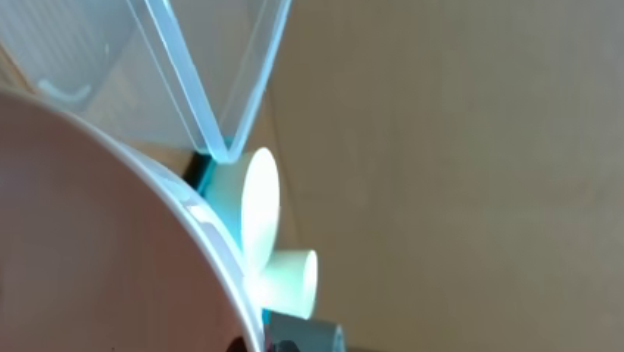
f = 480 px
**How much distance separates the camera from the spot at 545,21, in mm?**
516 millimetres

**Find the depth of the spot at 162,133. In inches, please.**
9.0 inches

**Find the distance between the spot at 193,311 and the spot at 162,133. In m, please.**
0.133 metres

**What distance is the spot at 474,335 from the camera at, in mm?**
1112 millimetres

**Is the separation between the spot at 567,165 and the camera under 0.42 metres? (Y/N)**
N

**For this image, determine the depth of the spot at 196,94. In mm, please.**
201 millimetres

